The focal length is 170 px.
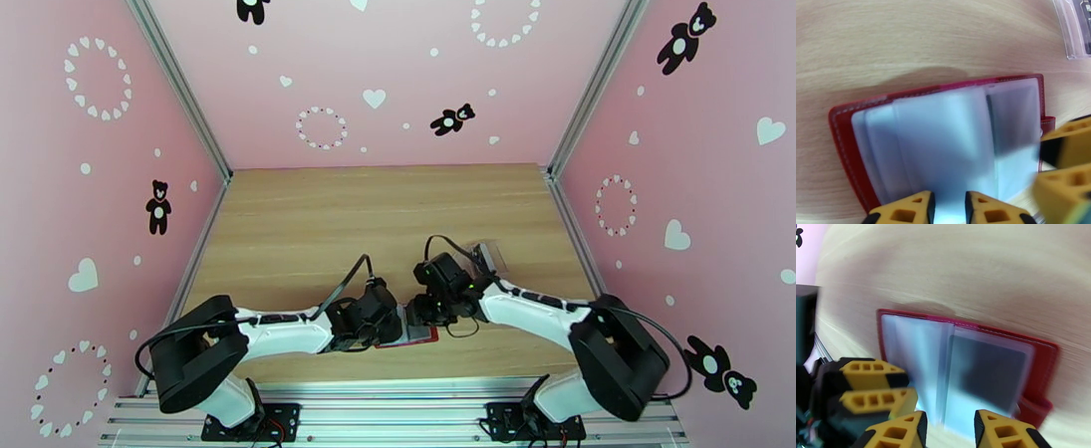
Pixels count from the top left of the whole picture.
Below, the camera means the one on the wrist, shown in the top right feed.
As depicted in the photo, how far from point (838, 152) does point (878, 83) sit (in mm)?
41

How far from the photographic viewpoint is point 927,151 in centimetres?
8.3

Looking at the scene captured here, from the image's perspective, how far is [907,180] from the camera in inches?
3.23

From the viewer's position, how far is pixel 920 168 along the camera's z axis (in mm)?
84

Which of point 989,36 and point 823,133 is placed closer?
point 823,133

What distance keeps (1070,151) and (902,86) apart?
4.63 inches

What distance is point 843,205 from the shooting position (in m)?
0.073

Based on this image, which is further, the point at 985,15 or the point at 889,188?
the point at 985,15

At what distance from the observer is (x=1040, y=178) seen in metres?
0.070

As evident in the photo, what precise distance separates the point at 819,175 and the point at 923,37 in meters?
0.096

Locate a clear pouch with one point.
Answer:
(1073, 33)

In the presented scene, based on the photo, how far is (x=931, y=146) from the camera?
8.4 cm

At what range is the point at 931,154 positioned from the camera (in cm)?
8.4

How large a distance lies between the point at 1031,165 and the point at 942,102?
0.327 ft

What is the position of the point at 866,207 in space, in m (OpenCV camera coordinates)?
(-0.046, 0.055, 0.078)

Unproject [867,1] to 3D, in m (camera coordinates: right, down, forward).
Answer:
(-0.041, -0.060, 0.068)

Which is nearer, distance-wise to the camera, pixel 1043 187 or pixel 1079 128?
pixel 1043 187

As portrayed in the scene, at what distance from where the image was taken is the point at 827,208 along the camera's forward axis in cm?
6.8
